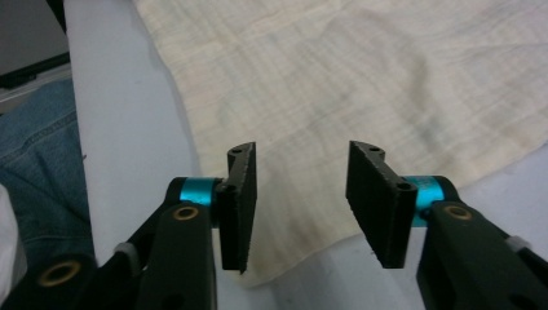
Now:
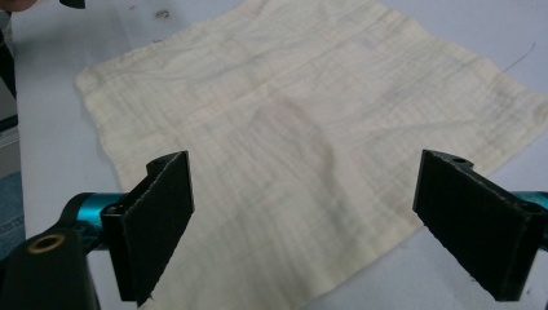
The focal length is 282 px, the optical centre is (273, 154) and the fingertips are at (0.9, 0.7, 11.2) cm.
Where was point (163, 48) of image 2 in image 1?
out of view
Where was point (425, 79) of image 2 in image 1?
out of view
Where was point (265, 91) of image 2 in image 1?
[339, 3]
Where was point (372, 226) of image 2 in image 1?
[474, 145]
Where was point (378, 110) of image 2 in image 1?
[477, 27]
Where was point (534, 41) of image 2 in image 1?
out of view
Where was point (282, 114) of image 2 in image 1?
[361, 25]
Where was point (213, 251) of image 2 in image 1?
[285, 156]
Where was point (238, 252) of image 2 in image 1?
[314, 158]
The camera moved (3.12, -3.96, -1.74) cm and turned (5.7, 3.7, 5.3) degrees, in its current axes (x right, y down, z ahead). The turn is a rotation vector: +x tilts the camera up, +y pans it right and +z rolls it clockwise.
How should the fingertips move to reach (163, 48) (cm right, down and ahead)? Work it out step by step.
Same point in image 1: out of view, so can't triangulate
Depth ≈ 28.5 cm
Right of the camera = (x − centre x) × depth ÷ focal length = (163 − 273) × 28.5 ÷ 282 = -11.1 cm
Down from the camera = (y − centre y) × depth ÷ focal length = (48 − 154) × 28.5 ÷ 282 = -10.7 cm
Offset = (right, down, depth) − fingertips = (-11.1, -10.7, 28.5) − (0.9, 0.7, 11.2) = (-12.0, -11.4, 17.3) cm
Between the fingers? no
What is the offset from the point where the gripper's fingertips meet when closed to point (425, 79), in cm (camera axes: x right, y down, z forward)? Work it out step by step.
Same point in image 1: out of view, so can't triangulate
Depth ≈ 21.6 cm
Right of the camera ≈ 11.8 cm
Down from the camera ≈ -5.8 cm
Offset = (right, down, depth) − fingertips = (11.8, -5.8, 21.6) − (0.9, 0.7, 11.2) = (10.9, -6.5, 10.4) cm
Between the fingers? no
